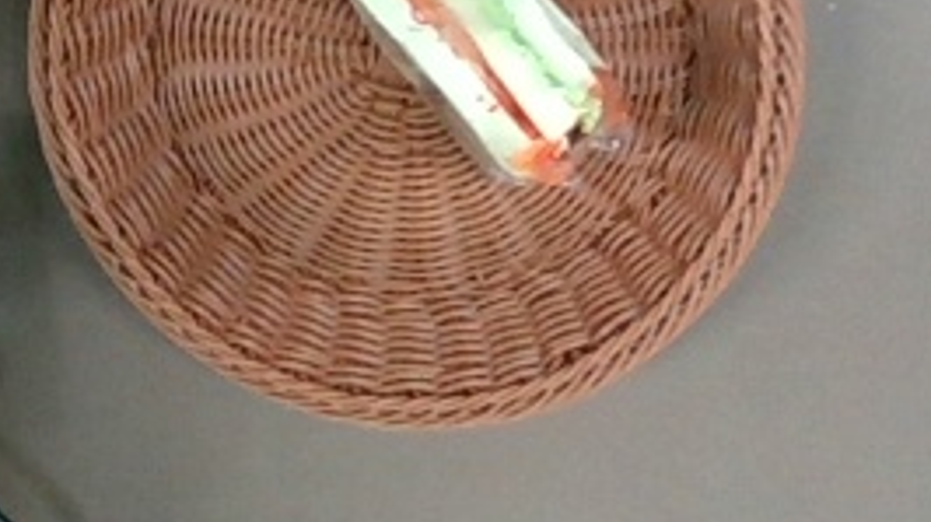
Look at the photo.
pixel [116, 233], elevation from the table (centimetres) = 5.2
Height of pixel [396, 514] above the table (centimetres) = 0.0
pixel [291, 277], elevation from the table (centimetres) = 1.6
